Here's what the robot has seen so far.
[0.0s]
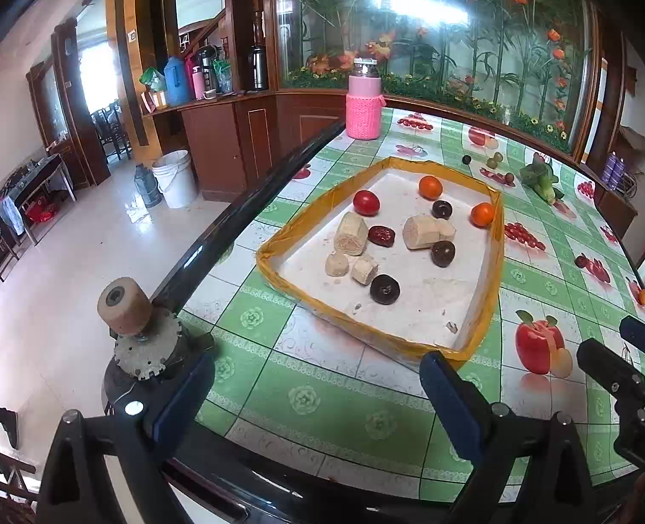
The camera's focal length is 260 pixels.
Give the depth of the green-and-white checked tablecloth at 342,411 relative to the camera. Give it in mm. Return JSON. {"value_mm": 160}
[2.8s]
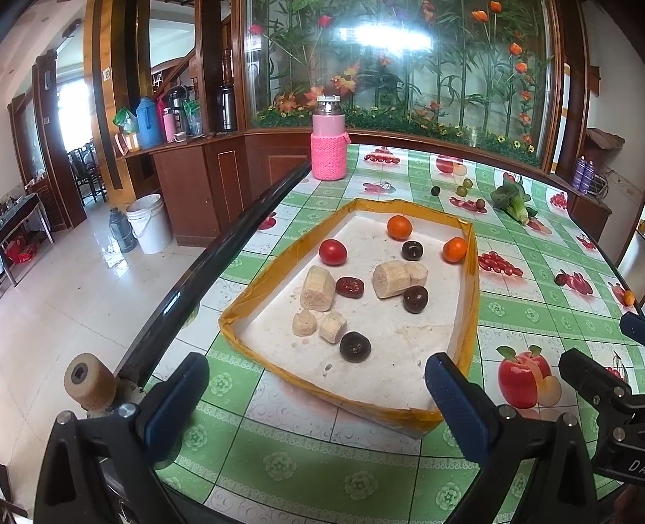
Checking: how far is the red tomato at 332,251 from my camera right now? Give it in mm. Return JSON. {"value_mm": 298}
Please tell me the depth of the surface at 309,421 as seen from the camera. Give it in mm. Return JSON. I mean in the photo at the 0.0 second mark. {"value_mm": 155}
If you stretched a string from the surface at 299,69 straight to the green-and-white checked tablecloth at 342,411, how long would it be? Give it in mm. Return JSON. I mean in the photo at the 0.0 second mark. {"value_mm": 1571}
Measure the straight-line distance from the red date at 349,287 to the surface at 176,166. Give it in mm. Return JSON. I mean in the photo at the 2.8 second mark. {"value_mm": 1515}
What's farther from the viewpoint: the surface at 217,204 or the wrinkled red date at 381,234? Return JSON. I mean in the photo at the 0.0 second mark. {"value": "surface at 217,204"}
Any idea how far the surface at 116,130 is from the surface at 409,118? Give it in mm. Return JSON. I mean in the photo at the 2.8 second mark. {"value_mm": 1904}
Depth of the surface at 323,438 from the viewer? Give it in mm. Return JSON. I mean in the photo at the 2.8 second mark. {"value_mm": 156}
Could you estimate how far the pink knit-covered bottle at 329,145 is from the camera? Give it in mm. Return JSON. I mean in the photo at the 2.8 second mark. {"value_mm": 498}
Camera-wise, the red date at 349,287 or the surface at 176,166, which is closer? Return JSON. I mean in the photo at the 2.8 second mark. {"value": "red date at 349,287"}
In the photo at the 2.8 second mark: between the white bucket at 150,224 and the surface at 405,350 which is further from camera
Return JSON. {"value": "white bucket at 150,224"}
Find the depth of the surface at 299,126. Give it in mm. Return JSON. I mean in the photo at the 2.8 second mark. {"value_mm": 1294}
